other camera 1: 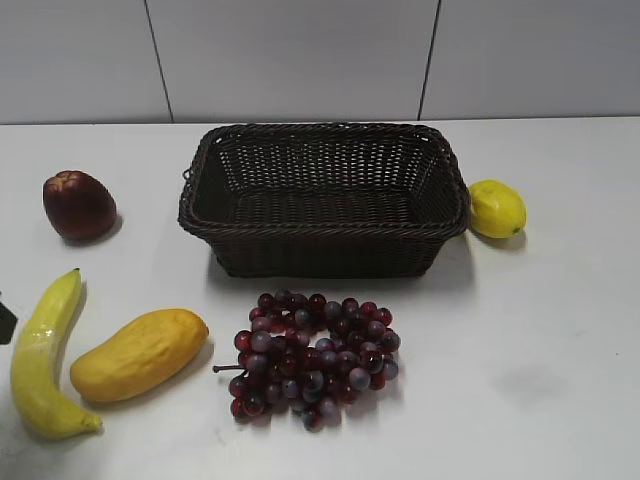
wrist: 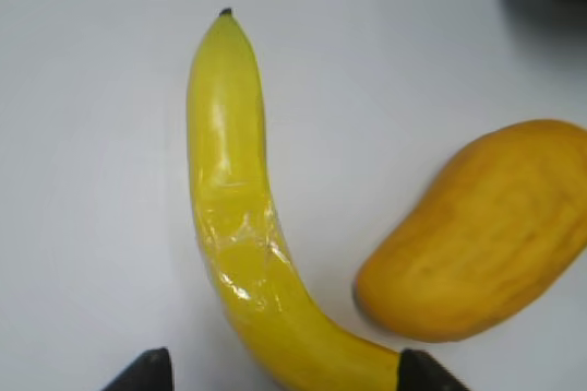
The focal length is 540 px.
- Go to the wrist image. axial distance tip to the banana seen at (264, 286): 10.7 cm.
